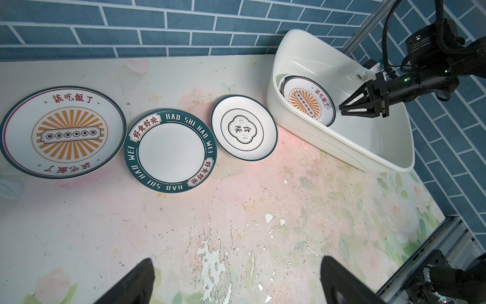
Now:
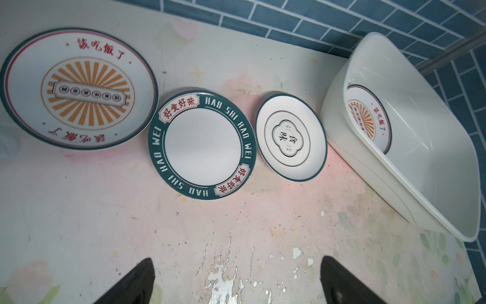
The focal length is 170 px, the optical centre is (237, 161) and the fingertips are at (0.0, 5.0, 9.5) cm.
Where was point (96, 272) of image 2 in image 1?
[103, 268]
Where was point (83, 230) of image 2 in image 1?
[87, 238]
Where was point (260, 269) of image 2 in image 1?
[240, 237]
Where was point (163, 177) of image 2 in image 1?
[142, 183]
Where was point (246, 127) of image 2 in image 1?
[204, 129]
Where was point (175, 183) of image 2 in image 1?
[153, 185]
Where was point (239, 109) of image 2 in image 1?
[195, 116]
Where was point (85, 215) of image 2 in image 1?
[86, 227]
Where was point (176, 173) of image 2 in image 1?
[153, 177]
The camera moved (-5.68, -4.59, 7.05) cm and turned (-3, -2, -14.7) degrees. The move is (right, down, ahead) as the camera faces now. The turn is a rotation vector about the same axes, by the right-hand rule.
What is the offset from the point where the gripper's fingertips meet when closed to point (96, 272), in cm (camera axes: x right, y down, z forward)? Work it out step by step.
In image 1: (103, 268)
Lens distortion: small
Corrected for the turn = (103, 268) rotated by (3, 2, 14.7) degrees = (95, 219)
Parallax in y = 219 - 272 = -53 px
Pixels from centre = 219 - 161 = 58 px
Depth = (focal length × move down - pixels from centre × move ahead) / parallax = (170 × (-4.59) - 58 × 7.05) / (-53) = (-780.3 - 408.9) / (-53) = -1189.2 / (-53) = 22.4 cm
Right of the camera ≈ -18.6 cm
Down from the camera ≈ 13.6 cm
Offset = (right, down, depth) - fingertips = (-18.6, 13.6, 22.4) - (0.0, 5.0, 9.5) = (-18.6, 8.6, 12.9) cm
Between the fingers? no
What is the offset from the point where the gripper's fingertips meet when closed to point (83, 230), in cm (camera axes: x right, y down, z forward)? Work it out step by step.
In image 1: (87, 238)
Lens distortion: small
Corrected for the turn = (87, 238) rotated by (3, 2, 14.7) degrees = (87, 188)
Parallax in y = 188 - 230 = -42 px
Pixels from centre = 188 - 161 = 27 px
Depth = (focal length × move down - pixels from centre × move ahead) / parallax = (170 × (-4.59) - 27 × 7.05) / (-42) = (-780.3 - 190.35) / (-42) = -970.65 / (-42) = 23.1 cm
Right of the camera ≈ -20.9 cm
Down from the camera ≈ 8.6 cm
Offset = (right, down, depth) - fingertips = (-20.9, 8.6, 23.1) - (0.0, 5.0, 9.5) = (-20.9, 3.6, 13.6) cm
Between the fingers? no
